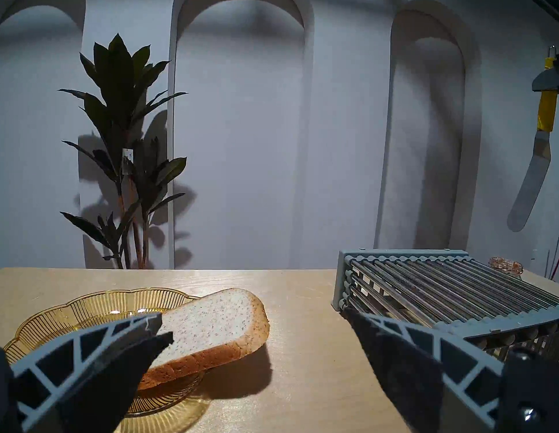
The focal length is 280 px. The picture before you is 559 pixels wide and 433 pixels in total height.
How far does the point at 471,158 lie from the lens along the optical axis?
6.409ft

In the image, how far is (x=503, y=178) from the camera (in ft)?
6.456

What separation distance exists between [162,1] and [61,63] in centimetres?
71.8

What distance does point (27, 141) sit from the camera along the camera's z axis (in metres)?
1.454

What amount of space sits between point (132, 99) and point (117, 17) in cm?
57.1

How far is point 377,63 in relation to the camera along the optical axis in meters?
1.655

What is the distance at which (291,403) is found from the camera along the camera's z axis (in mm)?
220

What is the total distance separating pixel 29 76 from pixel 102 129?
2.784 ft

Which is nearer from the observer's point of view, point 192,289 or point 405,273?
point 405,273

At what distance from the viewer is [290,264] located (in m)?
1.918

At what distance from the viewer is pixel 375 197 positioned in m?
1.770

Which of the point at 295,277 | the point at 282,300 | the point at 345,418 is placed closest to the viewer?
the point at 345,418

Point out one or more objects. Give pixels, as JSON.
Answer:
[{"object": "knife", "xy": [532, 184]}]

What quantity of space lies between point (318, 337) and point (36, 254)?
203.0 centimetres

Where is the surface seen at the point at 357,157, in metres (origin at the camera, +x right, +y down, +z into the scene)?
(0.471, -0.356, 1.710)

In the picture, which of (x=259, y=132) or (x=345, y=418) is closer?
(x=345, y=418)

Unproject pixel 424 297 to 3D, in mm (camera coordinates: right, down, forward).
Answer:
(143, 78, 267)

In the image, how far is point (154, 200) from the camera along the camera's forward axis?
4.727ft
